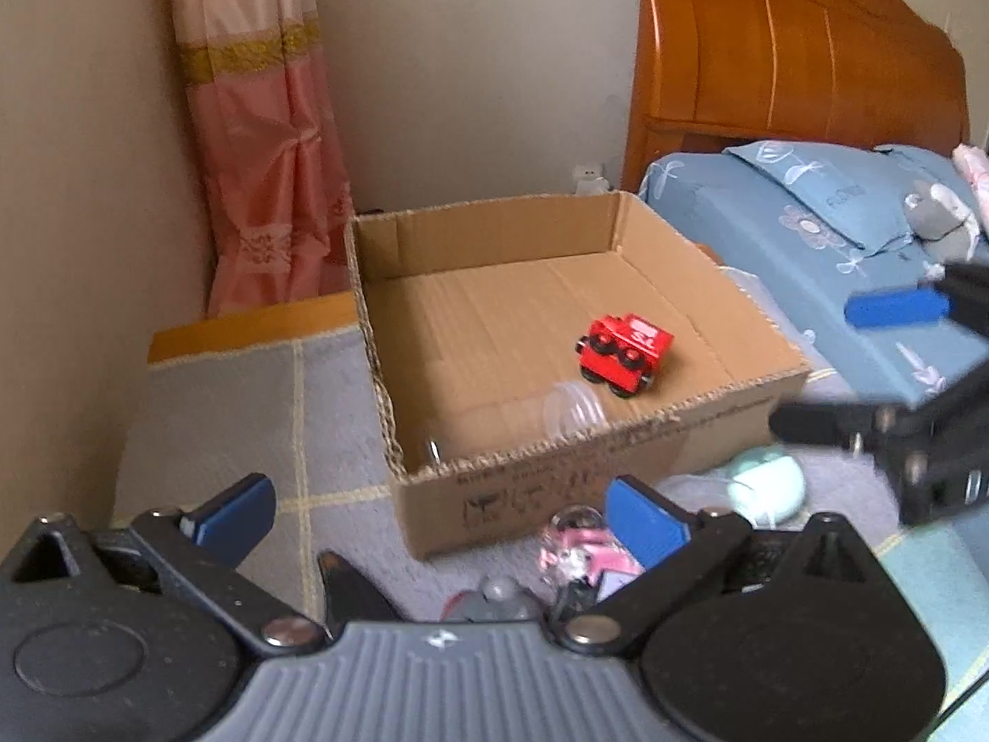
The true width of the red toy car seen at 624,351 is 54mm.
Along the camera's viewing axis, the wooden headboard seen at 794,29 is 882mm out.
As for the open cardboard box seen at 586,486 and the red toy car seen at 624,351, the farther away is the red toy car.
